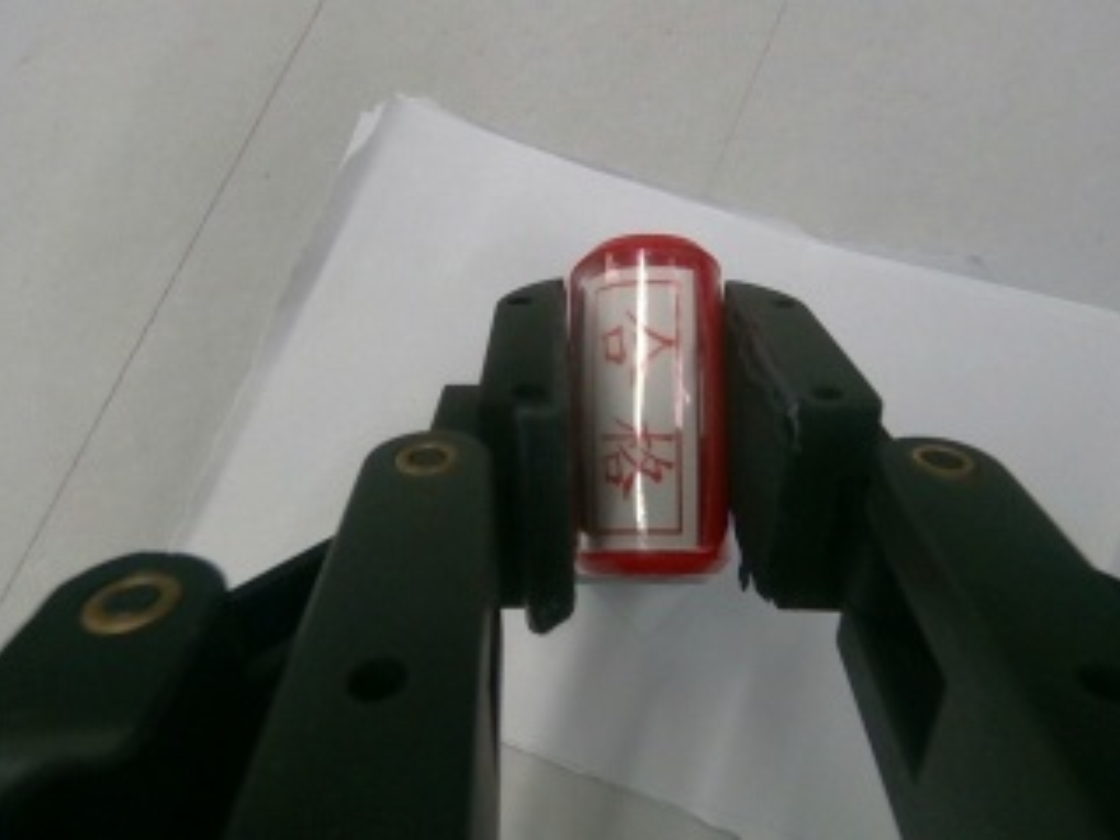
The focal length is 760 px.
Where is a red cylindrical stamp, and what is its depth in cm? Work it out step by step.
Location: (645, 281)
Edge pixels: (642, 235), (655, 575)
Span in the image = sqrt((655 - 642)^2 + (575 - 235)^2) = 340 px
Physical span: about 4.7 cm
Depth = focal length * physical span / span in the image = 760 * 4.7 / 340 = 10.5 cm
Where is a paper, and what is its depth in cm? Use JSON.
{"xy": [680, 694], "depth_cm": 13.0}
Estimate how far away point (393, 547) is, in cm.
6.7
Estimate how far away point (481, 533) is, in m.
0.07
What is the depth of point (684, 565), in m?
0.10
